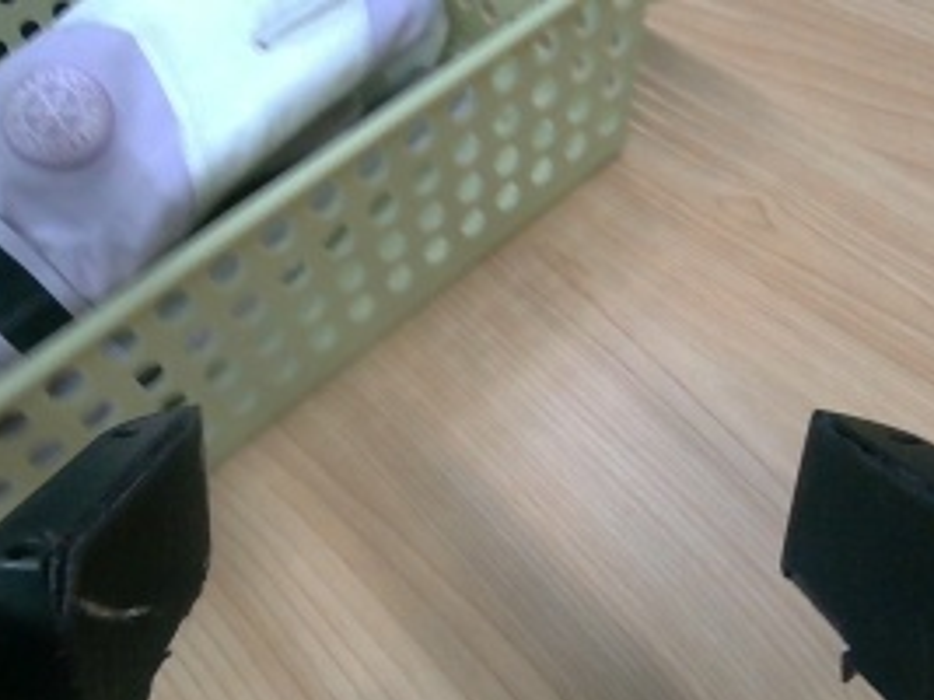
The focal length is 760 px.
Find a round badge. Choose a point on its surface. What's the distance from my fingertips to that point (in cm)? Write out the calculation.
Where the fingertips would meet: pixel (482, 463), depth ~ 11.2 cm
Round badge: pixel (61, 110), depth ~ 21.4 cm
Ahead = object depth - fingertip depth = 21.4 - 11.2 = 10.2 cm
Right of the fingertips ~ -11.1 cm
Down from the fingertips ~ -9.4 cm
Straight-line distance = sqrt(ahead**2 + right**2 + down**2) = sqrt(10.2**2 + (-11.1)**2 + (-9.4)**2) = 17.8 cm
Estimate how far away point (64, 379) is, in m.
0.169
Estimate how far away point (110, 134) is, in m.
0.213
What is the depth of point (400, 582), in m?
0.210
